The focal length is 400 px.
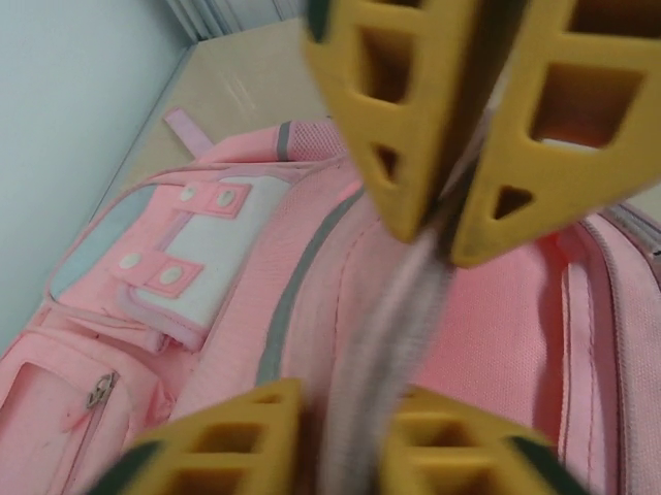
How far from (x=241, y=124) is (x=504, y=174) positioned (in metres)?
0.441

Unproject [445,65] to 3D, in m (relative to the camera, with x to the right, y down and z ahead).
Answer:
(0.017, -0.025, 0.057)

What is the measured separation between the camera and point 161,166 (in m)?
0.466

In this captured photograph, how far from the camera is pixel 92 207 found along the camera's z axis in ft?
1.677

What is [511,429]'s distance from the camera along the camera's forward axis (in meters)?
0.065

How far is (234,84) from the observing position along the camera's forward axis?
20.20 inches

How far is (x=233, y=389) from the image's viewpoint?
14.9 centimetres

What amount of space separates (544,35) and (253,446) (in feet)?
0.257

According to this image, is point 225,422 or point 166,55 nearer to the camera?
point 225,422

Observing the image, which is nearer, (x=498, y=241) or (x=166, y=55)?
(x=498, y=241)

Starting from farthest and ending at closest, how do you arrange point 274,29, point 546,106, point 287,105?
point 274,29
point 287,105
point 546,106

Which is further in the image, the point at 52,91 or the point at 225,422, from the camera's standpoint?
the point at 52,91

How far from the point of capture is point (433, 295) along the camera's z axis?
0.069 metres

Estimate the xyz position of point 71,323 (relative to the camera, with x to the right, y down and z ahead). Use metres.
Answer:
(-0.149, 0.046, 0.233)

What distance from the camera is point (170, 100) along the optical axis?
54.6 cm

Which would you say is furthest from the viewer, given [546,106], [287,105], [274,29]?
[274,29]

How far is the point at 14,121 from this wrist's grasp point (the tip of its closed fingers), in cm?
50.2

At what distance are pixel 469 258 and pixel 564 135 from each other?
27mm

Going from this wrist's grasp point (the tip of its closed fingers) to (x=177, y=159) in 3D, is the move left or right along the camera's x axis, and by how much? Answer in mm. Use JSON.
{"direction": "left", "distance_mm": 173}

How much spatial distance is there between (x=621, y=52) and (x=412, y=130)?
27 mm

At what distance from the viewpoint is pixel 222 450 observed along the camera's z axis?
0.240 ft

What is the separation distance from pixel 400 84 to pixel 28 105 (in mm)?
518

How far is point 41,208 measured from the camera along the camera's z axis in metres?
0.451

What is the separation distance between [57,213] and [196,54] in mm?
307

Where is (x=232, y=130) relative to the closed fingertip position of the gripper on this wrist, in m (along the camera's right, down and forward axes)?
(-0.108, -0.166, 0.367)

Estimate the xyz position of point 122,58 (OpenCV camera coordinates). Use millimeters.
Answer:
(-289, -265, 564)

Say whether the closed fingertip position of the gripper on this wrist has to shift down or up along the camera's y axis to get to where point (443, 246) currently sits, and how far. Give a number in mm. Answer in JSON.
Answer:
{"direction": "up", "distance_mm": 34}
